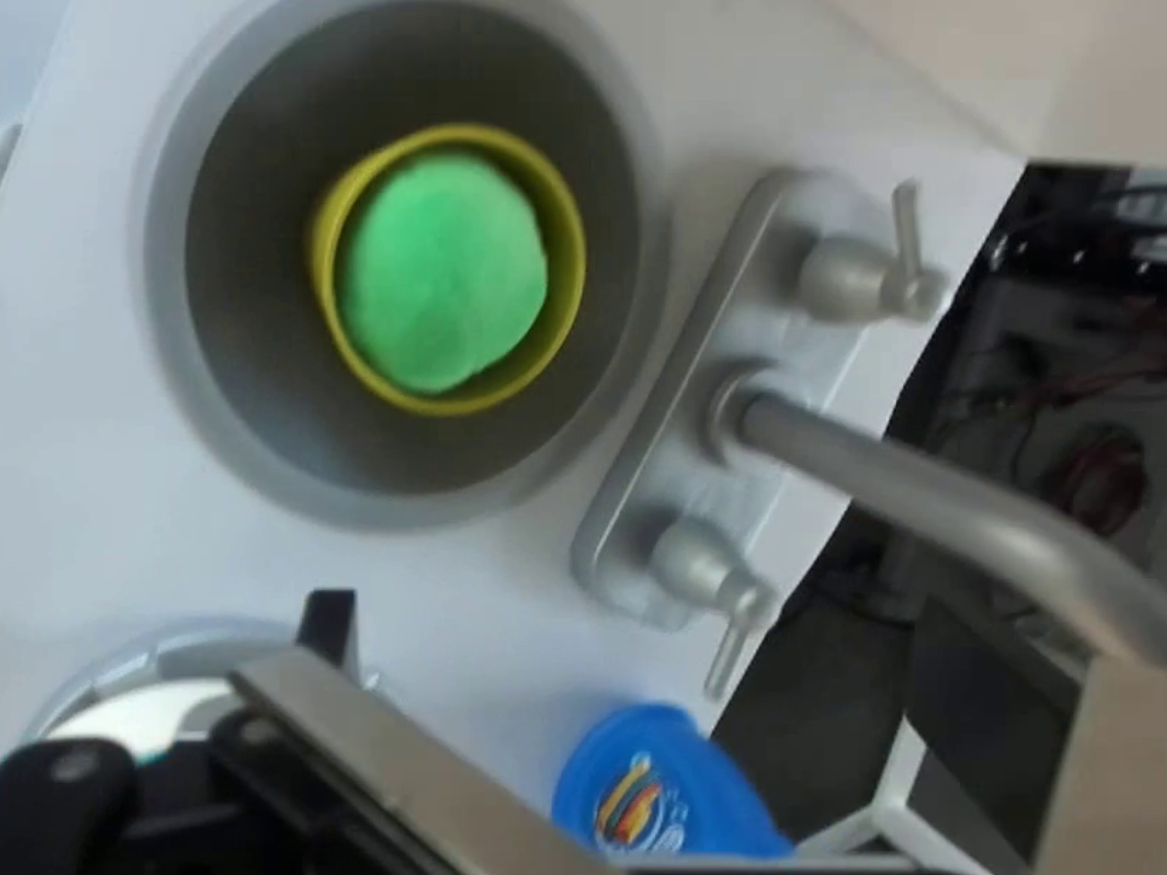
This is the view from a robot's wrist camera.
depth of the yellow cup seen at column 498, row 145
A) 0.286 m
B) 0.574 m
A
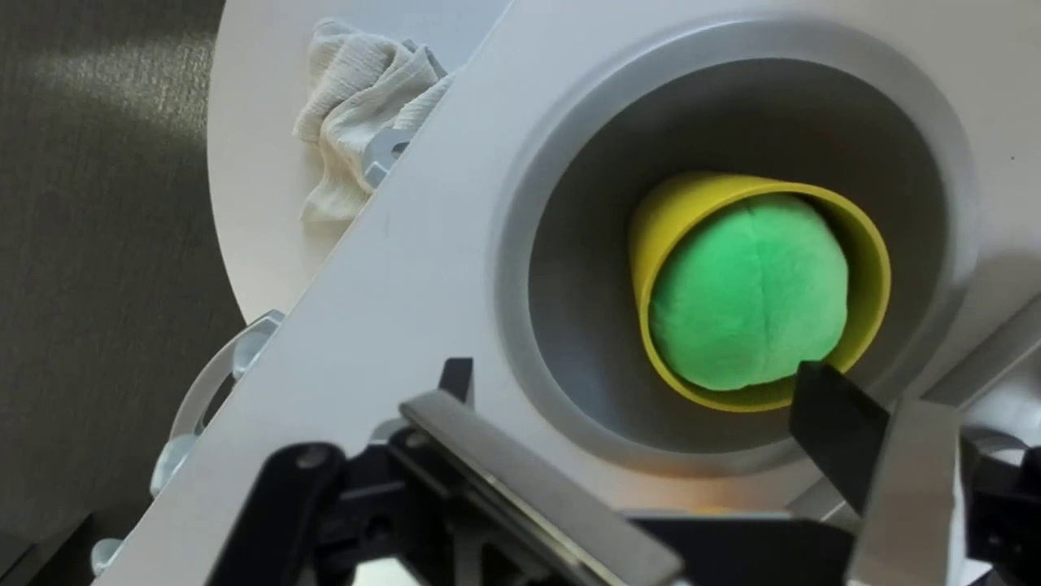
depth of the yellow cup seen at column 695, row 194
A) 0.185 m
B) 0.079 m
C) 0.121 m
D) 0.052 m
A
